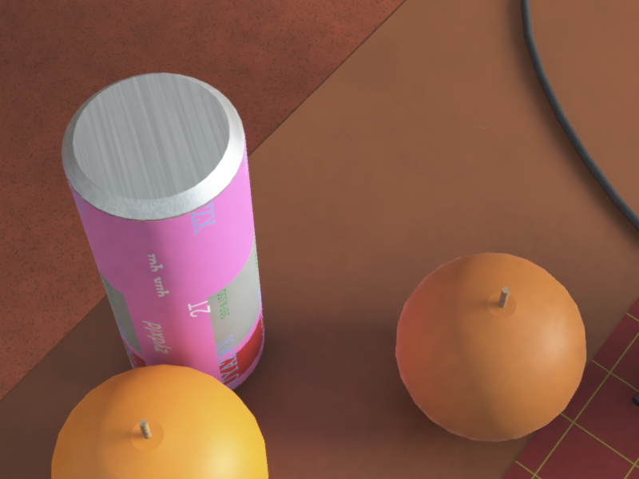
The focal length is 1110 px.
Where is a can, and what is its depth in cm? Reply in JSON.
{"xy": [170, 221], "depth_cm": 30.9}
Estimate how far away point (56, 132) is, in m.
1.649
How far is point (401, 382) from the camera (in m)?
0.422
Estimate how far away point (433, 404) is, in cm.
37.8
